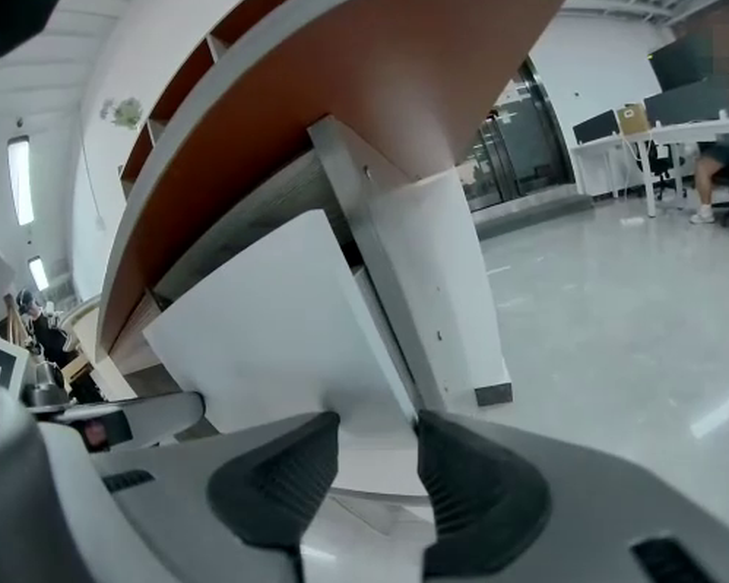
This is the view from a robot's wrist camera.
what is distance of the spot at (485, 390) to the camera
21.7 inches
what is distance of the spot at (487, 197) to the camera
96.3 inches
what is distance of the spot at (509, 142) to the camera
80.8 inches
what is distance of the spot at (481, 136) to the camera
85.2 inches
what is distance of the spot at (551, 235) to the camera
61.7 inches
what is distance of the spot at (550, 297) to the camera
36.6 inches
